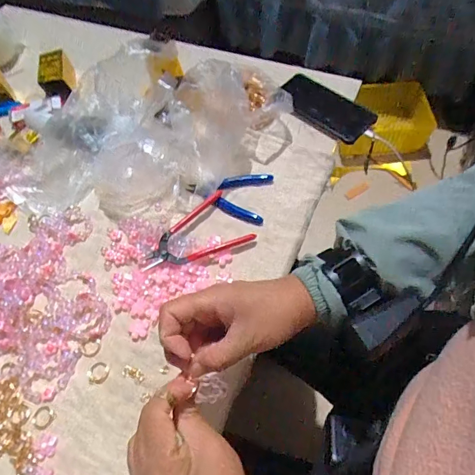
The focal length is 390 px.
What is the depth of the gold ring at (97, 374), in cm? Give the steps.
Opposite edges: (87, 373), (109, 373)
Actual size across the view ≈ 2.6 cm
Size in pixels = 109 - 87 = 22 px
Distance = focal length * actual size / size in pixels = 390 * 2.6 / 22 = 46.1 cm
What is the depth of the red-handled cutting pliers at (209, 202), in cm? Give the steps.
Opposite edges: (141, 270), (256, 235)
Actual size across the view ≈ 16.0 cm
Size in pixels = sqrt((256 - 141)^2 + (270 - 235)^2) = 120 px
Distance = focal length * actual size / size in pixels = 390 * 16.0 / 120 = 52.0 cm
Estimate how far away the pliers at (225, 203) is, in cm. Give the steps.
Opposite edges: (186, 188), (273, 177)
Actual size across the view ≈ 12.4 cm
Size in pixels = sqrt((273 - 186)^2 + (188 - 177)^2) = 88 px
Distance = focal length * actual size / size in pixels = 390 * 12.4 / 88 = 55.0 cm
